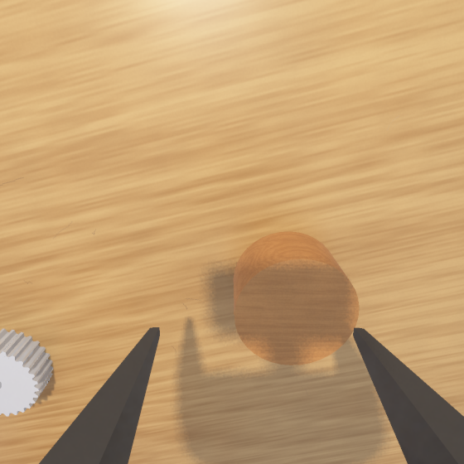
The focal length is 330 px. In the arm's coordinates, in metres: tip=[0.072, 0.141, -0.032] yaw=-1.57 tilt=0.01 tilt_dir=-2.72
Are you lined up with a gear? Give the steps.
Gear: pixel (21, 371)
Spot straight below the gripper: (252, 294)
Error right in the image ≈ -0.123 m
Error up in the image ≈ -0.058 m
Image right, in the arm's axes = (cos(yaw), sin(yaw)) = (cos(-1.57), sin(-1.57)) = (0.001, -1.000)
Image up, in the arm's axes = (-sin(yaw), cos(yaw)) = (1.000, 0.001)
Move = error right × image right + error up × image up = -0.123 × (0.001, -1.000) + (-0.058) × (1.000, 0.001) = (-0.058, 0.123) m
New position = tip + move = (0.072, 0.141) + (-0.058, 0.123) = (0.014, 0.264) m
Length of the move = √((-0.058)² + 0.123²) = 0.136 m
Lined up (within 0.02 m)? 0.136 ≥ 0.02, so no
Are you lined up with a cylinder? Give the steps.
Cylinder: pixel (292, 300)
Spot straight below the gripper: (252, 294)
Error right in the image ≈ 0.018 m
Error up in the image ≈ -0.003 m
Image right, in the arm's axes = (cos(yaw), sin(yaw)) = (cos(-1.57), sin(-1.57)) = (0.001, -1.000)
Image up, in the arm's axes = (-sin(yaw), cos(yaw)) = (1.000, 0.001)
Move = error right × image right + error up × image up = 0.018 × (0.001, -1.000) + (-0.003) × (1.000, 0.001) = (-0.003, -0.018) m
New position = tip + move = (0.072, 0.141) + (-0.003, -0.018) = (0.069, 0.123) m
Length of the move = √((-0.003)² + (-0.018)²) = 0.018 m
Lined up (within 0.02 m)? 0.018 < 0.02, so yes
